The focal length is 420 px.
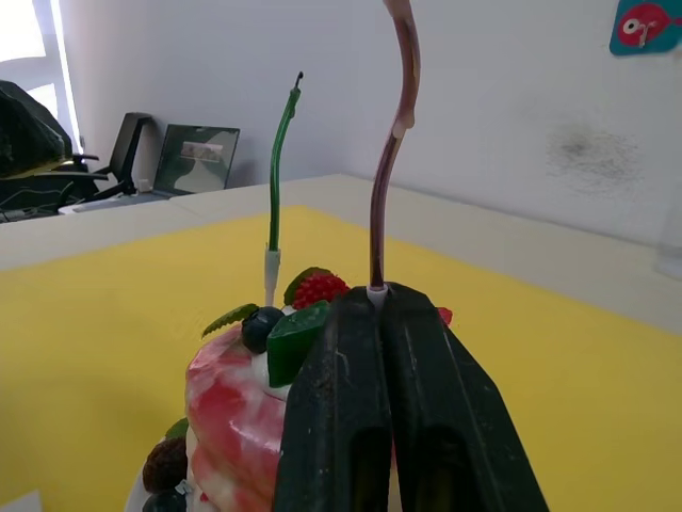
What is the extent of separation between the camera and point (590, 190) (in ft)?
1.972

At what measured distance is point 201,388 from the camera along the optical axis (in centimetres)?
12.1

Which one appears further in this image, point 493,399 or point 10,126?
point 10,126

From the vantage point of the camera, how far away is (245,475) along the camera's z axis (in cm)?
10.4

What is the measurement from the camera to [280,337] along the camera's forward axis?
106 millimetres

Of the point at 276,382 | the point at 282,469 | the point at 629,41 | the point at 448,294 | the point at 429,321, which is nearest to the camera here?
the point at 282,469

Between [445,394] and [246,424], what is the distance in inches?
2.52

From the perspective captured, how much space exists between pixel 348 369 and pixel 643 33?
64.8cm

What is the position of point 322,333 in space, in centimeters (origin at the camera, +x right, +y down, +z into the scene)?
(-0.4, 1.4, 7.8)

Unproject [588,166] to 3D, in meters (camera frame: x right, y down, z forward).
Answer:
(0.355, -0.132, 0.597)

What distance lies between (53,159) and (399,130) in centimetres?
10.5

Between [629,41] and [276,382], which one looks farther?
[629,41]

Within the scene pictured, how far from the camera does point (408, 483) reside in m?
0.062

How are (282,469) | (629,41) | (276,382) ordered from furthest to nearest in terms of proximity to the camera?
1. (629,41)
2. (276,382)
3. (282,469)

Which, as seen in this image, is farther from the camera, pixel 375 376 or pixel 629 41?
pixel 629 41

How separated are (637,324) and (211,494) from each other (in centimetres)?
33.2

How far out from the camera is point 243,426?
0.351 ft

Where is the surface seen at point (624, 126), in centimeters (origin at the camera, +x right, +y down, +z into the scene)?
(37.8, -17.7, 55.3)

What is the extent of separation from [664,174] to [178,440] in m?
0.635

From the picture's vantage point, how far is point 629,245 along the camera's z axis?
0.511 meters

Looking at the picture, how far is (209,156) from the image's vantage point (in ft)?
4.038

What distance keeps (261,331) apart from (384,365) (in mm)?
57

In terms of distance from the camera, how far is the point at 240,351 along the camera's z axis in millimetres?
127
